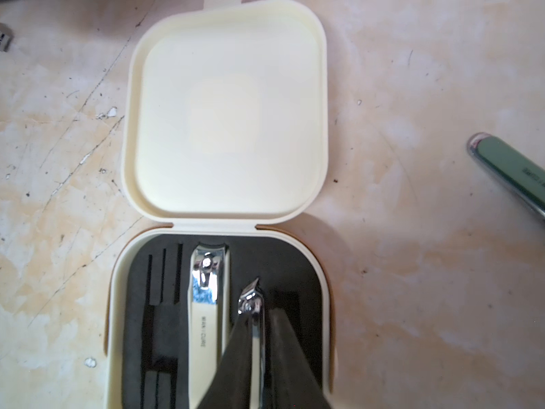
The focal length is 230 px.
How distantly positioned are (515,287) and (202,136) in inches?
6.67

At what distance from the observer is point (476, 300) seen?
0.11m

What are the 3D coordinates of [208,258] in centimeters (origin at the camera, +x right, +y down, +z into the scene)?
(-3.2, 2.5, 11.1)

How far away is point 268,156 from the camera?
0.13 metres

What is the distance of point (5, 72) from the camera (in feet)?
0.52

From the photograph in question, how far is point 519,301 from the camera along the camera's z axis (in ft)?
0.37

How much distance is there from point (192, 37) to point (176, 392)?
0.614ft

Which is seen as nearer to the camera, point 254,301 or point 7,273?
point 254,301

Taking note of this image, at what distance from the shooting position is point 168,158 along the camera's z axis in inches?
5.22

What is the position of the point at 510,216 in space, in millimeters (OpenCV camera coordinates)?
(110, 5, 115)

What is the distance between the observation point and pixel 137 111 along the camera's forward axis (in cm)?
13.5

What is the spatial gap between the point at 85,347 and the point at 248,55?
0.19 meters

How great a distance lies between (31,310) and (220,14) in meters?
0.21

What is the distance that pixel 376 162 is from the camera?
4.87 inches

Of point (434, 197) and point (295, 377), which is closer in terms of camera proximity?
point (295, 377)

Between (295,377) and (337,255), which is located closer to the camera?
(295,377)

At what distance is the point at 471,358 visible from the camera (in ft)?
0.36

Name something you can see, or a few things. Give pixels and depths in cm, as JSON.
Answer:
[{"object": "slim clipper", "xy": [252, 311], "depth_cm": 10.9}, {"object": "green-faced clipper", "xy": [527, 188], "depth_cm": 10.8}, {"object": "open cream case", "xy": [227, 112], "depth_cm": 13.3}, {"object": "table", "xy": [425, 283], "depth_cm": 11.6}, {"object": "broad clipper", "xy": [207, 301], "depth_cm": 10.7}]
